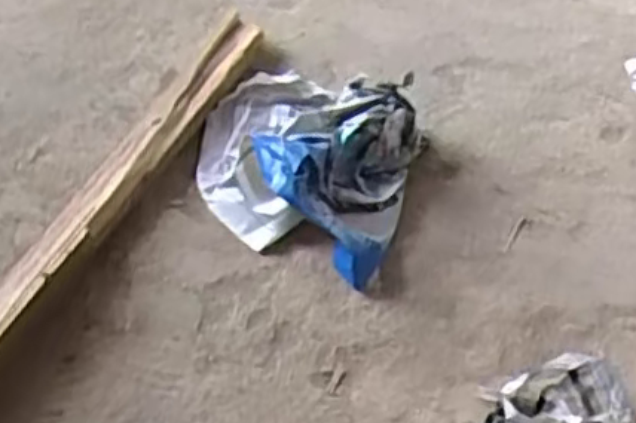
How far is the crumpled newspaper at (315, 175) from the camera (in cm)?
79.4
